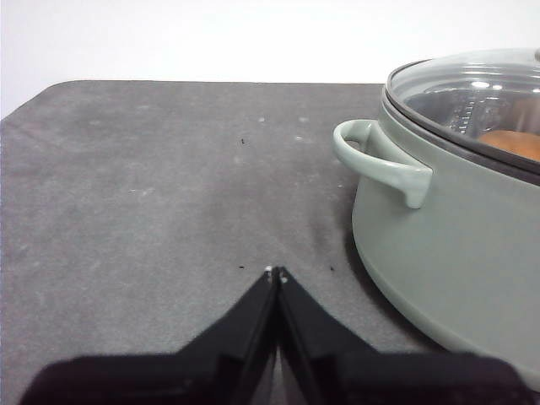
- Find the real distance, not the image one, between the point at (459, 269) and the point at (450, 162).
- Approx. 2.2 inches.
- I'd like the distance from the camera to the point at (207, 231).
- Approx. 13.4 inches.
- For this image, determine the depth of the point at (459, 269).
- Approx. 7.8 inches.
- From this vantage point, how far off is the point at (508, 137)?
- Approx. 11.5 inches.
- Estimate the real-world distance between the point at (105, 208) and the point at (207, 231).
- Approx. 4.3 inches.
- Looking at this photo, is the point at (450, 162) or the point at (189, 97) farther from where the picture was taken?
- The point at (189, 97).
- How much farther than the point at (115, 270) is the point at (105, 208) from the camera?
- Approx. 2.8 inches.
